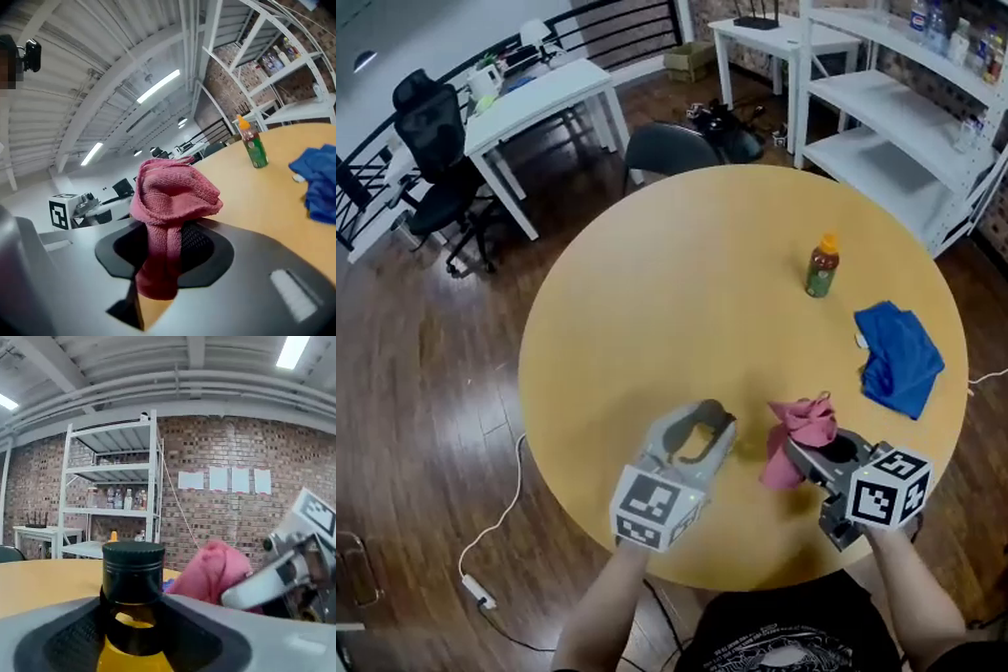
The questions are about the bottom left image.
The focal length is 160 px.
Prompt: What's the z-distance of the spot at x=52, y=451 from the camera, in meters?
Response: 2.197 m from the camera.

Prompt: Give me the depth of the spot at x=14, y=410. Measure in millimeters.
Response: Looks like 1911 mm.

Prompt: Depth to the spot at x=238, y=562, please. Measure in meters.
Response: That's 0.162 m.

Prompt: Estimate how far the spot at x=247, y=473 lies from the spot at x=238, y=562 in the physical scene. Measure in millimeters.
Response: Somewhere around 2046 mm.

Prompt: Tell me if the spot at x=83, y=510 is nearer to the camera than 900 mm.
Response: no

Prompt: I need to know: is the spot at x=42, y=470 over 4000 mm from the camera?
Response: no

